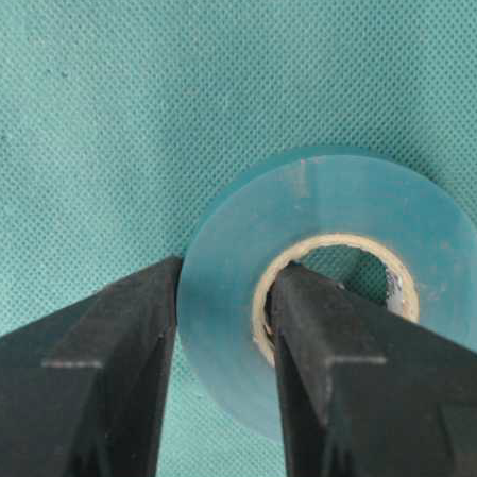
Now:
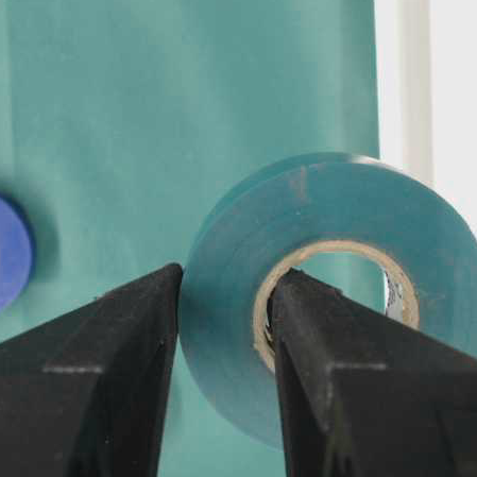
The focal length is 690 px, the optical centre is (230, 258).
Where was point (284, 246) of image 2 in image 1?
moved
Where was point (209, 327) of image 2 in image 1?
moved
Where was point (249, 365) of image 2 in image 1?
moved
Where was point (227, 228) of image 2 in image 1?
moved
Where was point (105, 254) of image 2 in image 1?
hidden
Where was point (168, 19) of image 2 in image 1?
out of view
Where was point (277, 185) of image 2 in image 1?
moved
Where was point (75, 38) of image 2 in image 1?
out of view
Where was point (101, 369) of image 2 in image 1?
on the gripper
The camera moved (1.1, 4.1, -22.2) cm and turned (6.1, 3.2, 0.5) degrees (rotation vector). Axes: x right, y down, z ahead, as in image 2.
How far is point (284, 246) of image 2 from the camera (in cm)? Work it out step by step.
In image 1: it moved, so can't triangulate
Depth ≈ 14.3 cm
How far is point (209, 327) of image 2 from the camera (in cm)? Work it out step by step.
In image 1: it moved, so can't triangulate
Depth ≈ 15.0 cm
